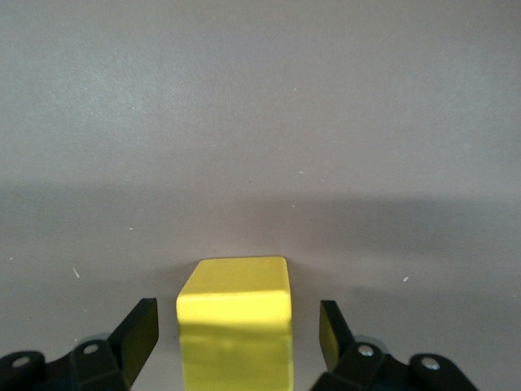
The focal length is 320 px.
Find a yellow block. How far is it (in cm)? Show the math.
Position in the image: (234, 300)
Edges: (179, 327), (290, 323)
Size in pixels = √((290 − 179)² + (327 − 323)²) = 111 px
True size ≈ 4.8 cm
Depth = focal length × true size ÷ size in pixels = 320 × 4.8 ÷ 111 = 13.8 cm
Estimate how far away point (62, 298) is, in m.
0.187
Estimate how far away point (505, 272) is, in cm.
18.0
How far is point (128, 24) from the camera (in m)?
0.166
